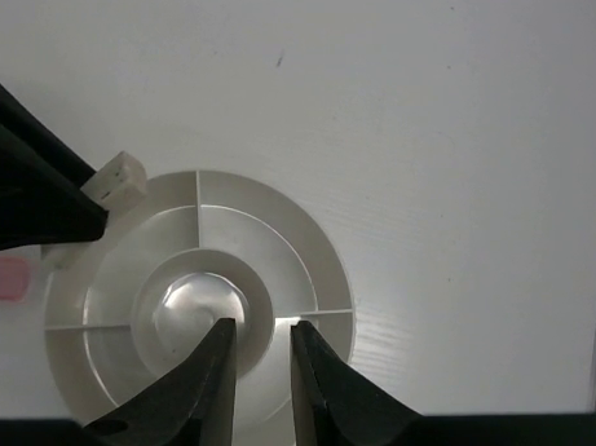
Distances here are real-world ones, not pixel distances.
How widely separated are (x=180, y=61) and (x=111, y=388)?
0.230 meters

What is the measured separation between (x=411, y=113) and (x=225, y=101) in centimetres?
13.6

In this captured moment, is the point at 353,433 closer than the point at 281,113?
Yes

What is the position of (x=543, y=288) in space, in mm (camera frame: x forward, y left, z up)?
(376, -179, -48)

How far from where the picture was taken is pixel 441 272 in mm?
364

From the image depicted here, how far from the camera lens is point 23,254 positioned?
0.312m

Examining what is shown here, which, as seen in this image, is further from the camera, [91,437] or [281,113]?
[281,113]

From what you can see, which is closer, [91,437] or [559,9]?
[91,437]

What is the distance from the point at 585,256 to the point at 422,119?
0.159 metres

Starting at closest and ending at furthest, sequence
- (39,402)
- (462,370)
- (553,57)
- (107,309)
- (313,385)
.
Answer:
(313,385)
(107,309)
(39,402)
(462,370)
(553,57)

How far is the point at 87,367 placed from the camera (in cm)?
22.5

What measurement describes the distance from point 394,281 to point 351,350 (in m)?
0.119

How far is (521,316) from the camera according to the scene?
0.368 m

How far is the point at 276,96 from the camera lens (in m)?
0.367

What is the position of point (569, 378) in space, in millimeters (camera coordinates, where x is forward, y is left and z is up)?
(366, -195, -112)

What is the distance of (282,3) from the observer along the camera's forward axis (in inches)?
15.06

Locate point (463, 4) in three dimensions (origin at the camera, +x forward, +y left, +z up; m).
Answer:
(0.412, -0.128, 0.169)

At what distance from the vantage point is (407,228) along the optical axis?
365 mm

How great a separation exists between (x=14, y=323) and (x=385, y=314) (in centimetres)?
24.1

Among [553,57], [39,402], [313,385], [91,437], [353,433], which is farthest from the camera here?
[553,57]

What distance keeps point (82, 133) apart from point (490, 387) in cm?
32.9

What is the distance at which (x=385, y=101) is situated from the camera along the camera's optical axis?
0.382 m

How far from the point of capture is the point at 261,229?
0.258 metres
